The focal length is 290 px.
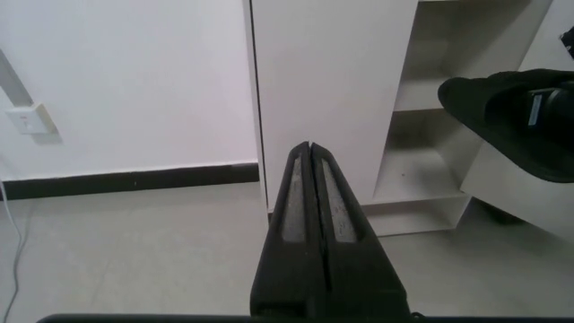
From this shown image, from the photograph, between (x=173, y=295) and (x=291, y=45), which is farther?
(x=173, y=295)

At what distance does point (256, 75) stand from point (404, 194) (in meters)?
0.513

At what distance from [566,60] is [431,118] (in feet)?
1.245

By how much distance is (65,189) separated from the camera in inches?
36.92

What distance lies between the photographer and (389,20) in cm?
47.7

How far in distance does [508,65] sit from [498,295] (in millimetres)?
565

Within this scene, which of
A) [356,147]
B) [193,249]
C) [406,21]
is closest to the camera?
[406,21]

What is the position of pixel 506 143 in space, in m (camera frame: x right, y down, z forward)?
(0.282, -0.028, 0.365)

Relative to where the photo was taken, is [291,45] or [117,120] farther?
[117,120]

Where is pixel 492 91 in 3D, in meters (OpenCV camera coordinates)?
(0.283, -0.101, 0.391)

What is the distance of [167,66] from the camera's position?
767 millimetres

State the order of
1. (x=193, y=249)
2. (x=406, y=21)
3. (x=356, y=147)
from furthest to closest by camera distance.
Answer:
1. (x=193, y=249)
2. (x=356, y=147)
3. (x=406, y=21)

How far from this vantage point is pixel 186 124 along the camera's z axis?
86.5cm

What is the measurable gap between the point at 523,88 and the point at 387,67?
8.32 inches

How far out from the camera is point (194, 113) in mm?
847

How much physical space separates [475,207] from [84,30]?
121.2cm

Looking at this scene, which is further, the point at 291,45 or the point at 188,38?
the point at 188,38

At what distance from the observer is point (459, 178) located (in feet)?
2.571

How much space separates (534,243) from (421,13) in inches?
28.92

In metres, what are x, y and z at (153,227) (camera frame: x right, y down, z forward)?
(-0.391, 0.186, 0.869)

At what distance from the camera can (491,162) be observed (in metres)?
0.678

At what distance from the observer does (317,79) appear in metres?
0.525

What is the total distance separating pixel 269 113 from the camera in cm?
55.3
